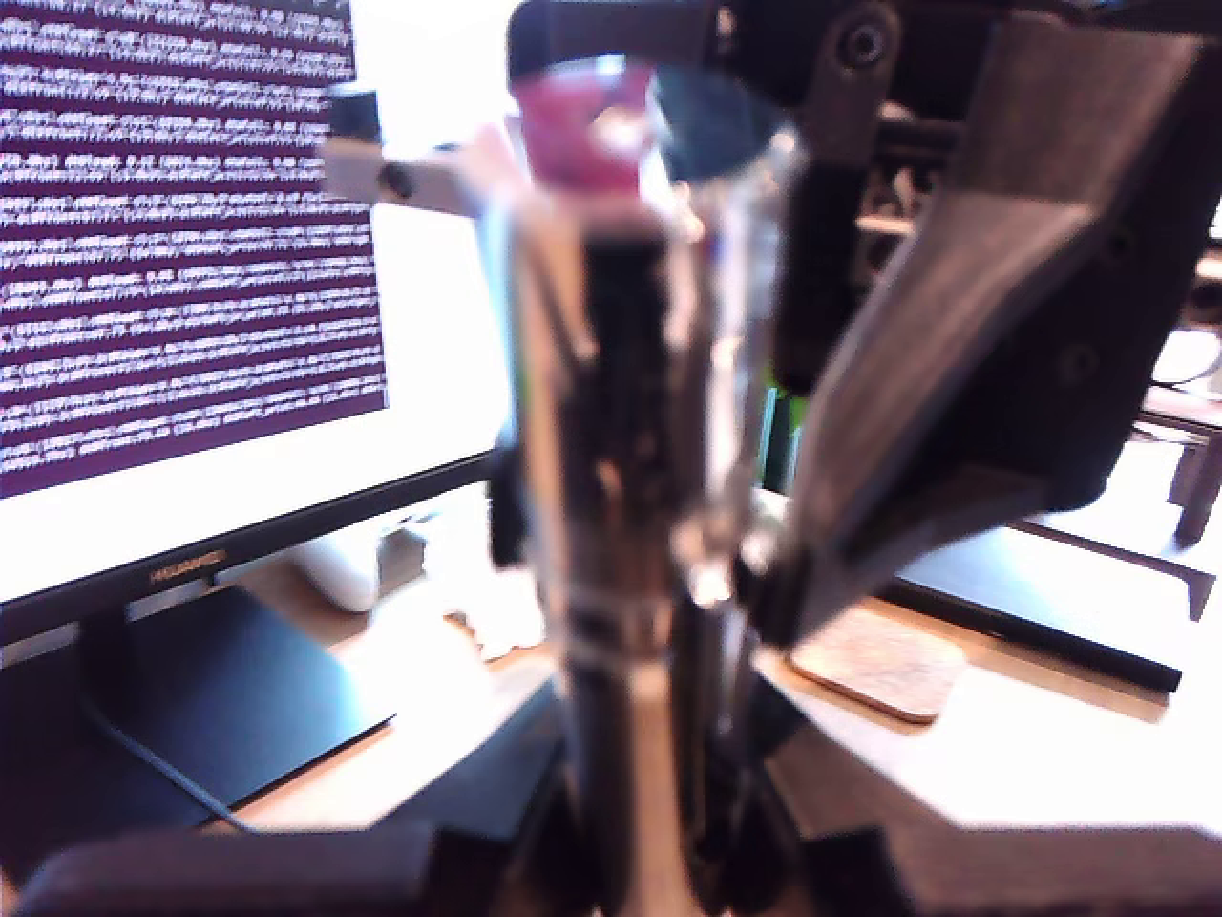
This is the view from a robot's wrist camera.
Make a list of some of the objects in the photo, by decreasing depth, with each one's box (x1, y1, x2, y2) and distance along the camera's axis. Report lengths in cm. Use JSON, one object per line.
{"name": "white computer mouse", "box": [288, 525, 382, 613], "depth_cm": 57.8}
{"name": "wooden coaster", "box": [789, 608, 966, 724], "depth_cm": 57.3}
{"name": "black computer monitor", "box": [0, 0, 508, 875], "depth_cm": 38.9}

